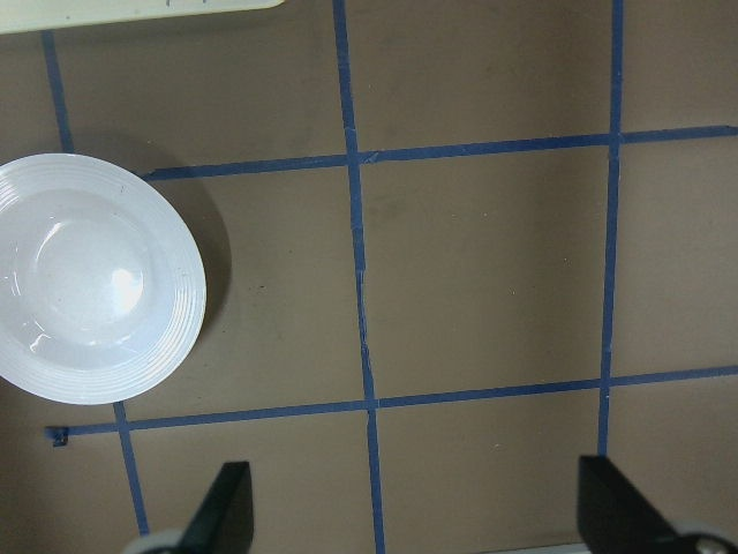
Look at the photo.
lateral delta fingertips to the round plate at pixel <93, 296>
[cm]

26.5 centimeters to the left

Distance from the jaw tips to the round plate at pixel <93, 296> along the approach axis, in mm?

approx. 328 millimeters

